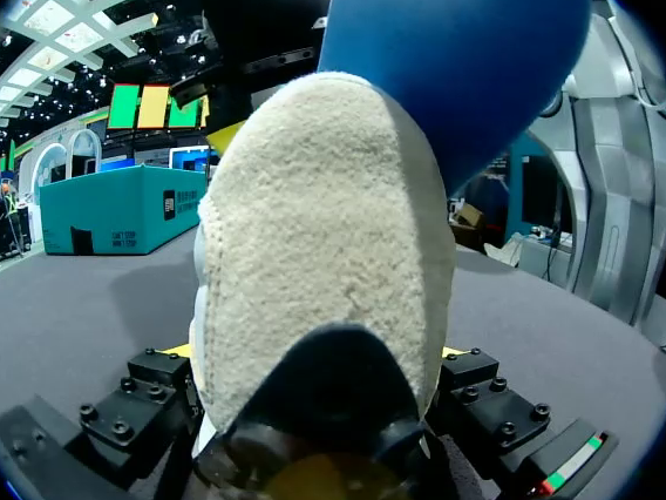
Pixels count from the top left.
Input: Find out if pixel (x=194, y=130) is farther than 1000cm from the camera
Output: No
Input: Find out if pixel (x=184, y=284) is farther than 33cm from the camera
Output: No
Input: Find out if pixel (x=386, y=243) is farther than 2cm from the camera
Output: Yes
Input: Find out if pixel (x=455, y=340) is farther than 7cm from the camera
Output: Yes
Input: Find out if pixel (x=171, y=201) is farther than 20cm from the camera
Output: Yes
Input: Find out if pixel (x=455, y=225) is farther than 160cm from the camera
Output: Yes
